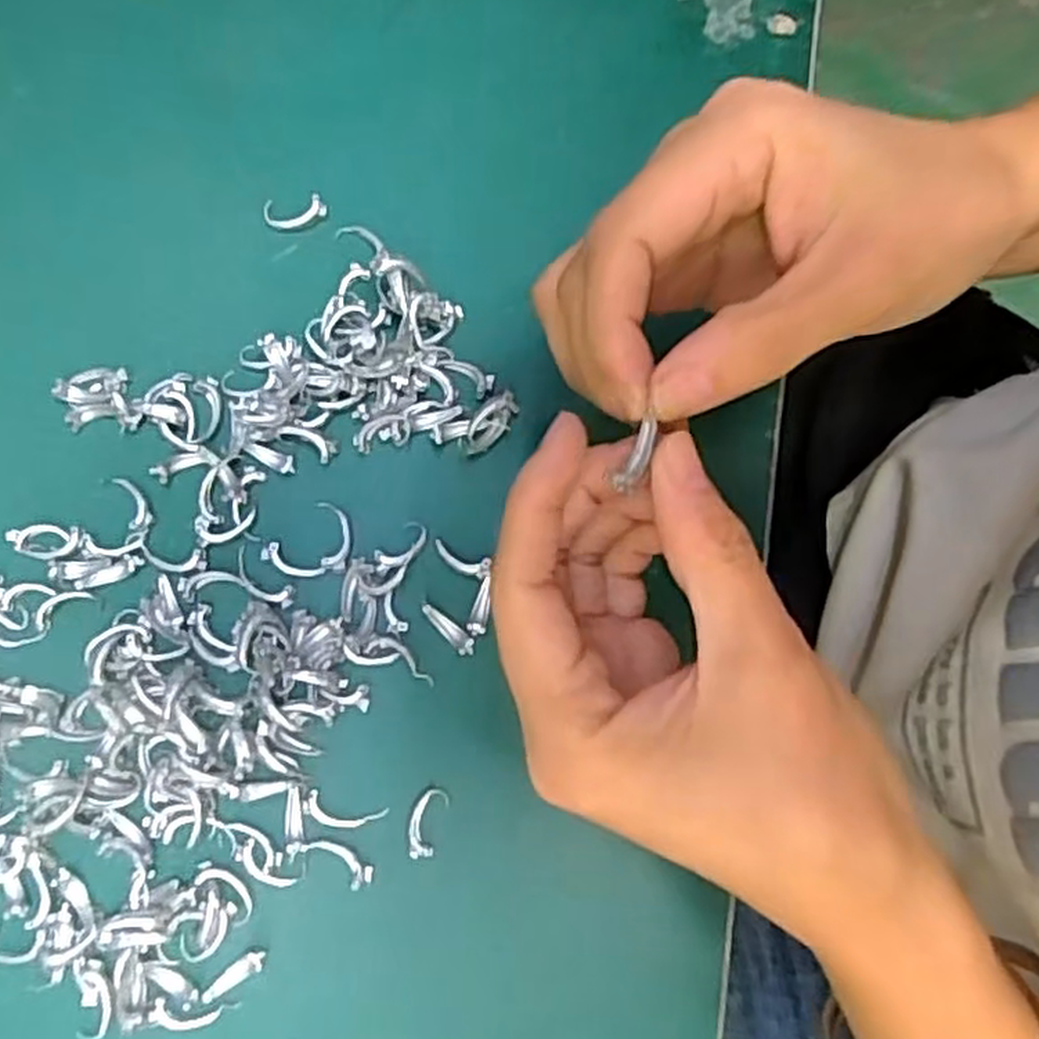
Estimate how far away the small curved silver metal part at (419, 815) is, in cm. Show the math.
Edges: (433, 787), (415, 859)
Physical size ≈ 2.3 cm
Size in pixels = sqrt((433 - 415)^2 + (859 - 787)^2) = 74 px
Focal length ≈ 900 px
Depth = focal length * physical size / size in pixels = 900 * 2.3 / 74 = 28.0 cm
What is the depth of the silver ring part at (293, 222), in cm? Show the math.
Edges: (263, 221), (328, 207)
Physical size ≈ 2.3 cm
Size in pixels = sqrt((328 - 263)^2 + (221 - 207)^2) = 66 px
Depth = focal length * physical size / size in pixels = 900 * 2.3 / 66 = 31.4 cm
